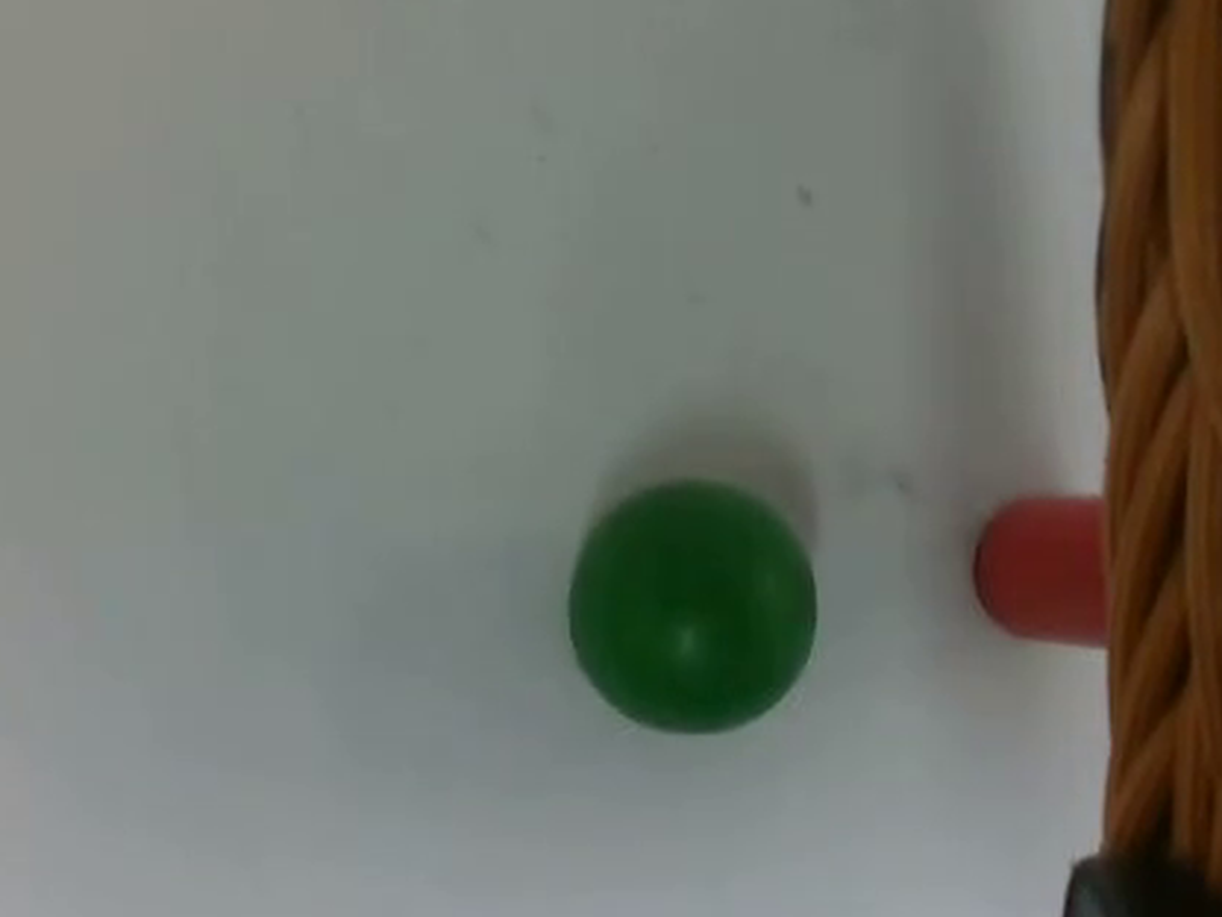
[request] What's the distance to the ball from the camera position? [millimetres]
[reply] 298 mm
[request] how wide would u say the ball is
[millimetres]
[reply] 43 mm
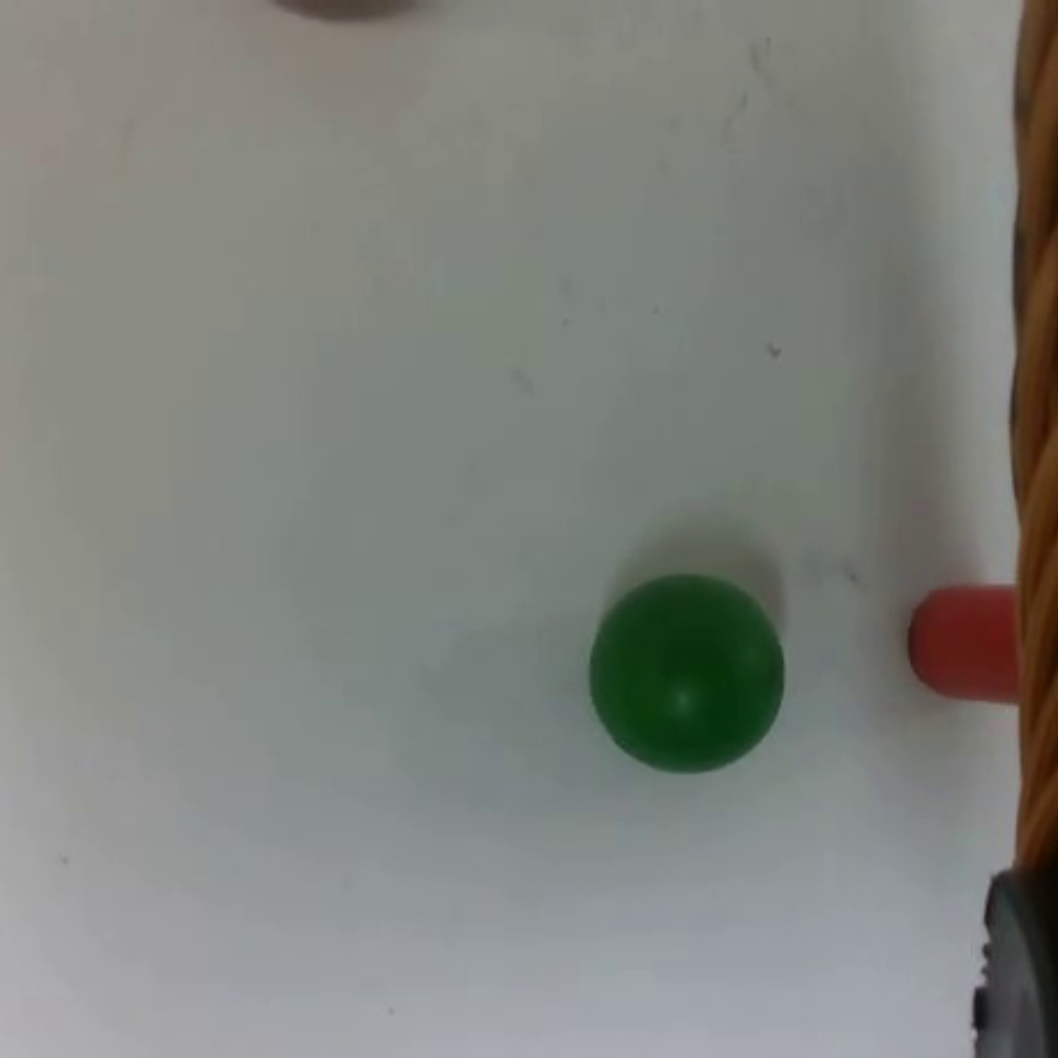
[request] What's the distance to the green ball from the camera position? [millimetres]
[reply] 298 mm
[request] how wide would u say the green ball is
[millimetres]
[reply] 43 mm
